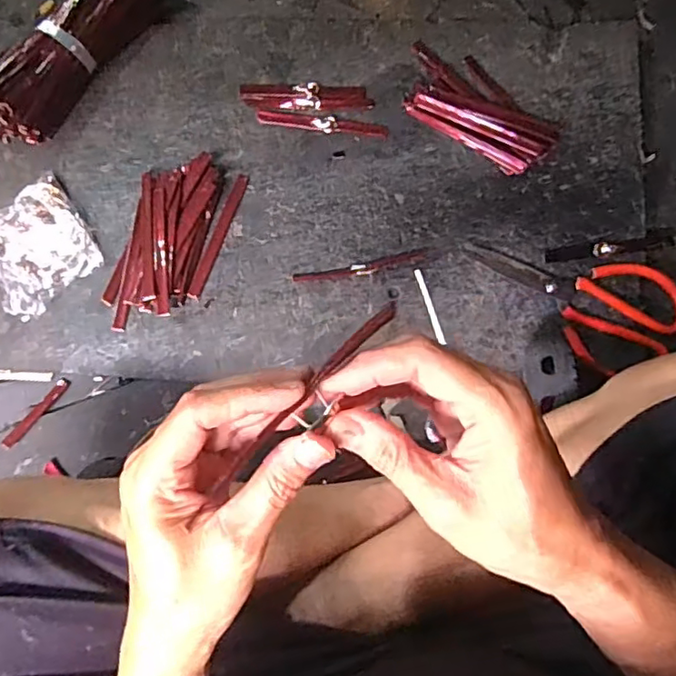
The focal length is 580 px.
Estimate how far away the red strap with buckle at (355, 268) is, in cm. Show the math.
Edges: (295, 282), (437, 254)
True span ≈ 15.2 cm
Span in pixels = √((437 - 295)² + (282 - 254)²) = 145 px
Depth = focal length · true span / span in pixels = 580 · 15.2 / 145 = 60.8 cm
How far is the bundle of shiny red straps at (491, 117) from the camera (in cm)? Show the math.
Edges: (413, 50), (558, 140)
True span ≈ 18.7 cm
Span in pixels = √((558 - 413)² + (140 - 50)²) = 171 px
Depth = focal length · true span / span in pixels = 580 · 18.7 / 171 = 63.4 cm
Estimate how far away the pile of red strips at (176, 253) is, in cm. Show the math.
Edges: (192, 160), (123, 330)
True span ≈ 19.7 cm
Span in pixels = √((192 - 123)² + (330 - 160)²) = 183 px
Depth = focal length · true span / span in pixels = 580 · 19.7 / 183 = 62.4 cm
